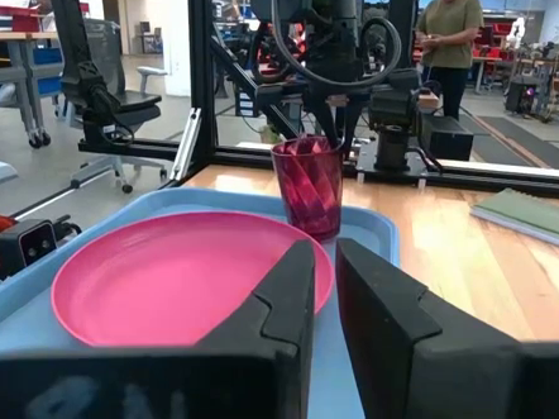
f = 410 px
How much space is there between your fingertips and the cup @ <307, 185>?

36.9cm

Which way and how far, on each of its three axes, should the hand travel to reach the plate @ <184, 274>?

Left by 12.2cm / down by 17.5cm / forward by 27.5cm

